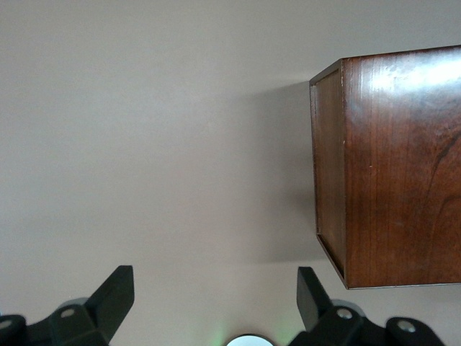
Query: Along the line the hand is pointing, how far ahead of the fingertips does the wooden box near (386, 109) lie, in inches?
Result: 9.0 inches
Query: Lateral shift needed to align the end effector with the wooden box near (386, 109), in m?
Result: Right by 0.220 meters
